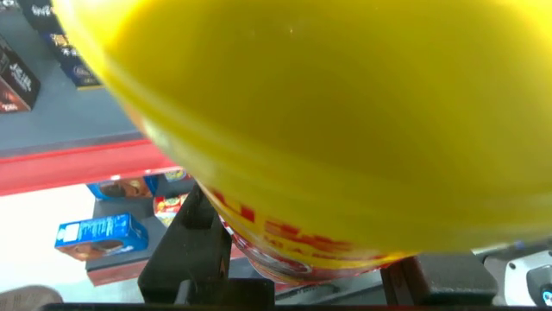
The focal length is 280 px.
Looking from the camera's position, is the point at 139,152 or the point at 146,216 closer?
the point at 139,152

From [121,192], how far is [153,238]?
122 mm

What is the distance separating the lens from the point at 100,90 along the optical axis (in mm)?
294

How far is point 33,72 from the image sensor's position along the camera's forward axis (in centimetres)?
28.3

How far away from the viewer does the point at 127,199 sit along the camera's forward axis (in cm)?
64.1

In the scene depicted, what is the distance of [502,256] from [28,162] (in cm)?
53.3

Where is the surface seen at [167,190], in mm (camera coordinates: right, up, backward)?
(-233, -67, -613)

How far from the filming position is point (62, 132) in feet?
0.866

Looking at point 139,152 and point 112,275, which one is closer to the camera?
point 139,152

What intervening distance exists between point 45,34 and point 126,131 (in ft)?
0.331

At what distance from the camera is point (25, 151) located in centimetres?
25.3

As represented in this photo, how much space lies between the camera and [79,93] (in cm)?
29.0

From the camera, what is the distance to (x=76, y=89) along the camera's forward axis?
0.962 ft

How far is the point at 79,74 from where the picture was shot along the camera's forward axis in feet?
0.903

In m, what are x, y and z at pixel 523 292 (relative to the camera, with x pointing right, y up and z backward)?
(0.286, -0.153, -0.324)

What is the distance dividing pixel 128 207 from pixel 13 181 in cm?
39.2

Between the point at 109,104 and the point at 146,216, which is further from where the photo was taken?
the point at 146,216

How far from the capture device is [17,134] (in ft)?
0.856

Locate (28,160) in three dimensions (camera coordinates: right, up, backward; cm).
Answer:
(-22.5, -0.1, -25.6)

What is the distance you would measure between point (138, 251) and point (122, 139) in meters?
0.427
